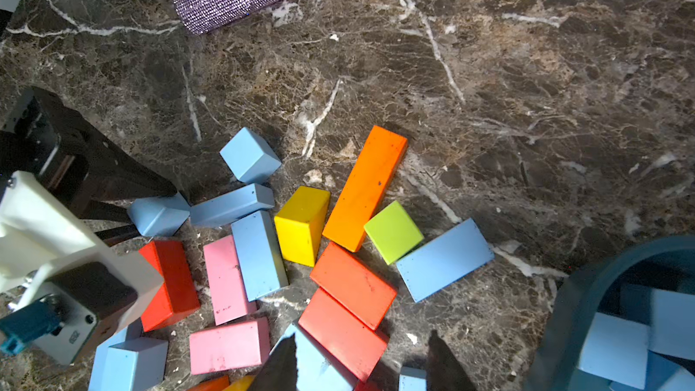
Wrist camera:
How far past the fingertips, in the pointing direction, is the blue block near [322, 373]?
About 6.4cm

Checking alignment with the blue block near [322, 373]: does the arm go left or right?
Left

